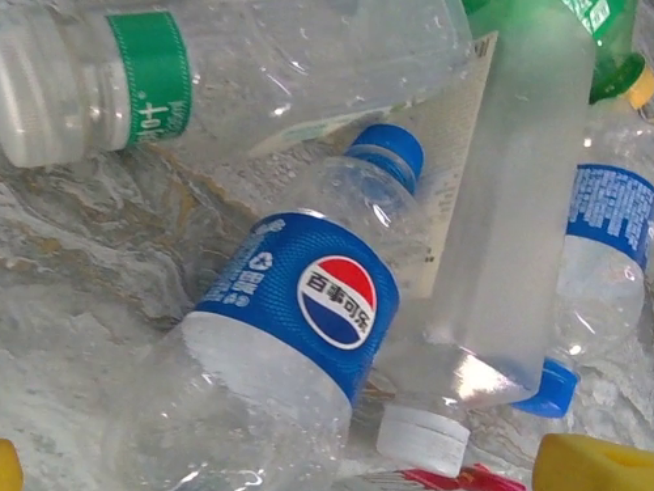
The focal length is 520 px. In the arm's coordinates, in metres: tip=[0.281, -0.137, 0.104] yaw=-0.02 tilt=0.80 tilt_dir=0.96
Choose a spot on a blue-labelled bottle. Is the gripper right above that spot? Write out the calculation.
Blue-labelled bottle: at (229, 430)
Where the gripper would land: (203, 444)
Gap right in the picture: about 0.006 m
Gap up in the picture: about 0.003 m
Picture right, in the arm's axes = (cos(yaw), sin(yaw)) = (cos(-0.02), sin(-0.02)) = (1.000, -0.020)
Picture up, in the arm's axes = (-sin(yaw), cos(yaw)) = (0.020, 1.000)
Move = gap right * picture right + gap up * picture up = 0.006 * (1.000, -0.020) + 0.003 * (0.020, 1.000) = (0.006, 0.003) m
New position = tip + move = (0.281, -0.137) + (0.006, 0.003) = (0.287, -0.134) m
Length of the move = sqrt(0.006^2 + 0.003^2) = 0.007 m
Lined up (within 0.02 m)? 0.007 < 0.02, so yes
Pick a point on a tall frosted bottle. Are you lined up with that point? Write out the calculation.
Tall frosted bottle: at (476, 356)
Where the gripper would land: (203, 444)
Gap right in the picture: about 0.096 m
Gap up in the picture: about 0.022 m
Picture right, in the arm's axes = (cos(yaw), sin(yaw)) = (cos(-0.02), sin(-0.02)) = (1.000, -0.020)
Picture up, in the arm's axes = (-sin(yaw), cos(yaw)) = (0.020, 1.000)
Move = gap right * picture right + gap up * picture up = 0.096 * (1.000, -0.020) + 0.022 * (0.020, 1.000) = (0.096, 0.020) m
New position = tip + move = (0.281, -0.137) + (0.096, 0.020) = (0.377, -0.117) m
Length of the move = sqrt(0.096^2 + 0.020^2) = 0.098 m
Lined up (within 0.02 m)? 0.098 >= 0.02, so no
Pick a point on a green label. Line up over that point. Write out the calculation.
Green label: at (153, 55)
Where the gripper would land: (203, 444)
Gap right in the picture: about -0.016 m
Gap up in the picture: about 0.099 m
Picture right, in the arm's axes = (cos(yaw), sin(yaw)) = (cos(-0.02), sin(-0.02)) = (1.000, -0.020)
Picture up, in the arm's axes = (-sin(yaw), cos(yaw)) = (0.020, 1.000)
Move = gap right * picture right + gap up * picture up = -0.016 * (1.000, -0.020) + 0.099 * (0.020, 1.000) = (-0.014, 0.099) m
New position = tip + move = (0.281, -0.137) + (-0.014, 0.099) = (0.267, -0.038) m
Length of the move = sqrt((-0.014)^2 + 0.099^2) = 0.100 m
Lined up before the move (within 0.02 m)? 0.100 >= 0.02, so no
